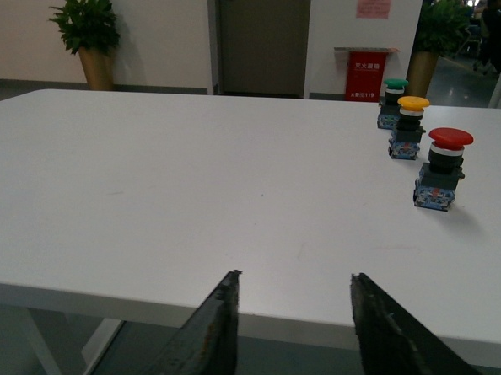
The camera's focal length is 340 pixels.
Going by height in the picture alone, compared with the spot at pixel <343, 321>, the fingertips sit higher.
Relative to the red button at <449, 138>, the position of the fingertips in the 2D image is lower.
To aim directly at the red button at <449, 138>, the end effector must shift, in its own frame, down.
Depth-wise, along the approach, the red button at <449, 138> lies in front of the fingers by 20.6 centimetres.
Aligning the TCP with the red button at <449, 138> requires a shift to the right.
